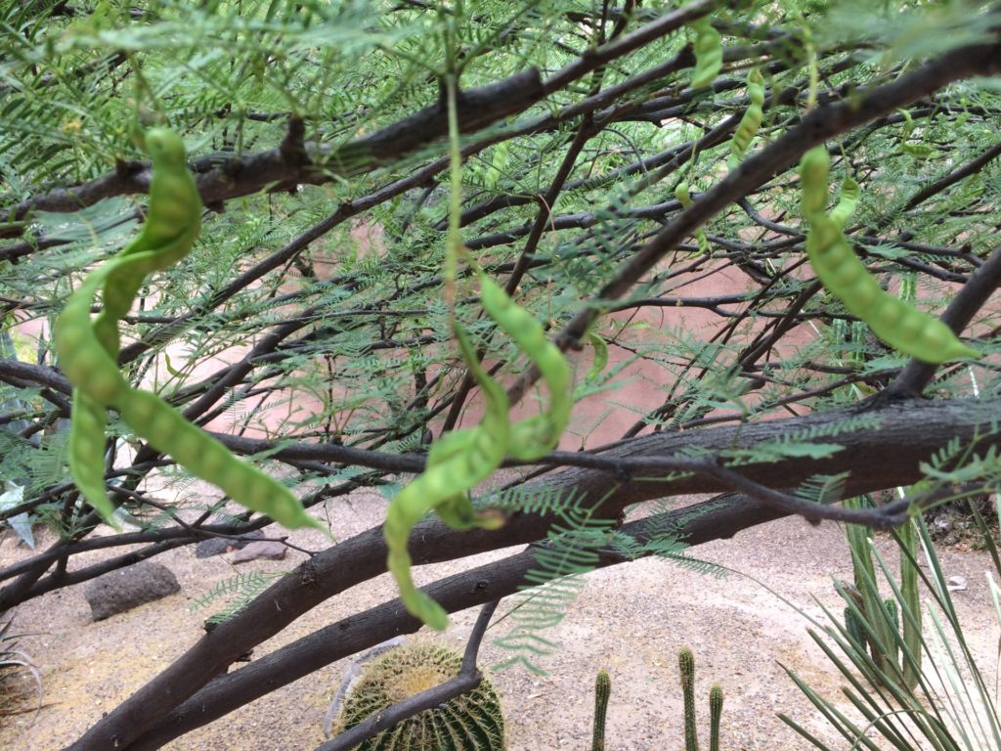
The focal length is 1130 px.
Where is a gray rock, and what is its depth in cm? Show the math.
Location: (129, 589)
Endpoints: (87, 601), (173, 575)
Apparent size = sqrt((173 - 87)^2 + (601 - 575)^2) = 90 px
Actual size: about 20.1 cm
Distance = focal length * actual size / apparent size = 1130 * 20.1 / 90 = 252.4 cm
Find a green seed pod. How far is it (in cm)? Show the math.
Location: (449, 488)
Endpoints: (404, 601), (491, 379)
Apparent size = sqrt((491 - 404)^2 + (601 - 379)^2) = 238 px
Actual size: about 7.7 cm
Distance = focal length * actual size / apparent size = 1130 * 7.7 / 238 = 36.6 cm
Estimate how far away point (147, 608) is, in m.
2.536
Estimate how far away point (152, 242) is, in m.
0.397
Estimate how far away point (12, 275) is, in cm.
73.2
